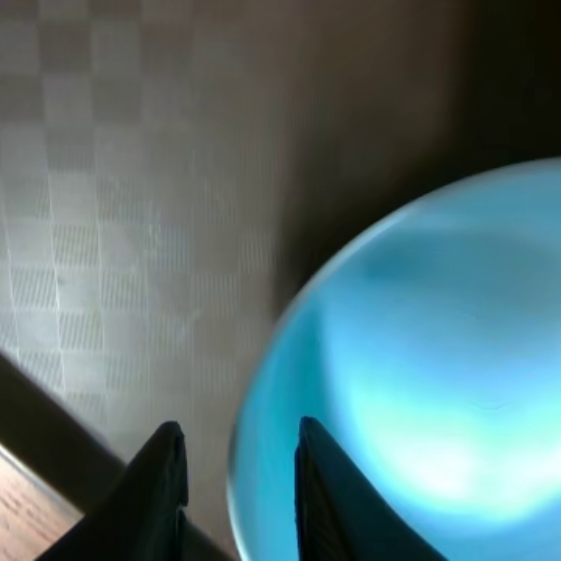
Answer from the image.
With the gripper as reference, the light blue round bowl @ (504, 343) sits to the right.
Along the gripper's pointing direction, the light blue round bowl lies ahead of the fingertips by 4.1cm.
Seen from the wrist camera, the light blue round bowl sits off the gripper axis vertically, at 0.1cm up.
